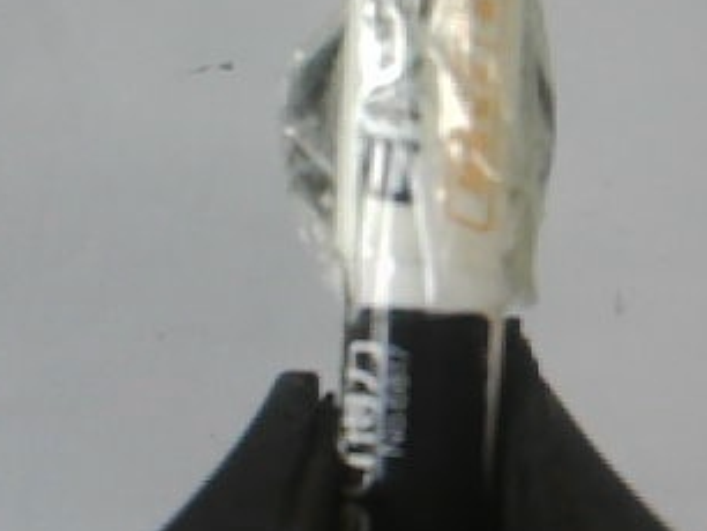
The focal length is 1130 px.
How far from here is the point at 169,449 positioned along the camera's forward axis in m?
0.275

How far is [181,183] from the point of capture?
0.254m

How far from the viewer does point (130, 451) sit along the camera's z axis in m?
0.276

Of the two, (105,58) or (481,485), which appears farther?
(105,58)

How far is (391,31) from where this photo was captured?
0.347 ft

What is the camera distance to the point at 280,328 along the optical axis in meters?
0.265

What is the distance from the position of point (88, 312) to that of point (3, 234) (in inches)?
1.02

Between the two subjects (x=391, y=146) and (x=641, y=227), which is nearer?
(x=391, y=146)

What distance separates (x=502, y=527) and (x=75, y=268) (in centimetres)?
17.7

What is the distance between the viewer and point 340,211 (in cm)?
11.0

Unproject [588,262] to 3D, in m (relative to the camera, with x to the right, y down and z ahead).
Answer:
(0.054, -0.001, 0.256)

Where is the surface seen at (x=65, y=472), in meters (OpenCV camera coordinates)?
(-0.068, 0.049, 0.278)

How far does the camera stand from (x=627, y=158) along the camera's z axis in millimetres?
248

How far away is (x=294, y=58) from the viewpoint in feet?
0.802

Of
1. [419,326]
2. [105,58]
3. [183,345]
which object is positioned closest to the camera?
[419,326]

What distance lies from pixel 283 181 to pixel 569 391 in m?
0.084

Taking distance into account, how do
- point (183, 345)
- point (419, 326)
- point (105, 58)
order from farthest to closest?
point (183, 345)
point (105, 58)
point (419, 326)

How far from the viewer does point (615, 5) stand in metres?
0.238

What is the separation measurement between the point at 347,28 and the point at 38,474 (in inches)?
7.79

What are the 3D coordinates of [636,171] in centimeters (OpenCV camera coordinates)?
(6.3, -2.1, 24.9)

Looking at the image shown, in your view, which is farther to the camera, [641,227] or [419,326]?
[641,227]

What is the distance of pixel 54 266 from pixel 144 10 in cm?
6.2

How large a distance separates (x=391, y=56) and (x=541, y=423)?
0.121ft
